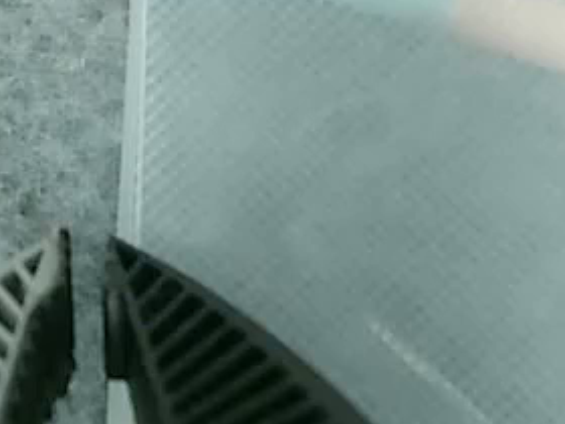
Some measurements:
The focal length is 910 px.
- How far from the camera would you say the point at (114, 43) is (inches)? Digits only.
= 6.3
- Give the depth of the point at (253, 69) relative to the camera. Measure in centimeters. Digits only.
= 14.9
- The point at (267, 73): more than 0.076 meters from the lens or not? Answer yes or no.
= yes
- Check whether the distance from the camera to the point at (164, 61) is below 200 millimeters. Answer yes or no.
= yes
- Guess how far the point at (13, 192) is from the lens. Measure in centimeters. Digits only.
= 15.6
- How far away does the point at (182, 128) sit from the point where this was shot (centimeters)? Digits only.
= 14.9
